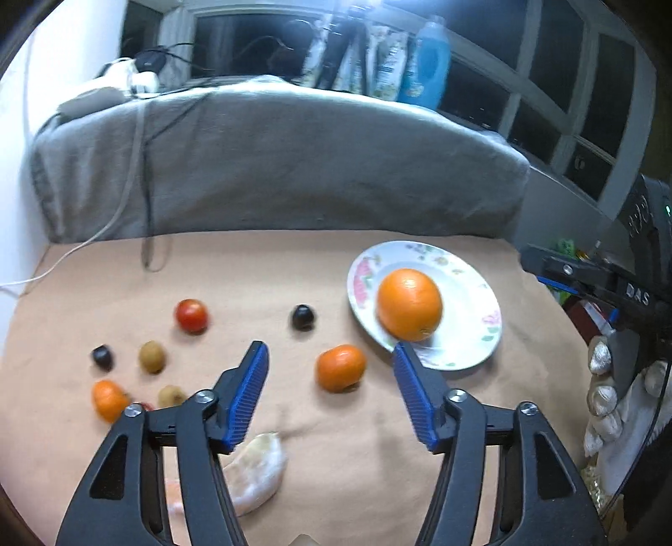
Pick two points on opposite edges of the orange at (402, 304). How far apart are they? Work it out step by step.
Actual size ~ 6.0 cm
Endpoints: (376, 304), (442, 304)
Apparent size = 442 - 376 = 66 px
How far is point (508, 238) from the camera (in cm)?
46.2
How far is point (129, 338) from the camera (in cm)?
19.0
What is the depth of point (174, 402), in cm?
14.6
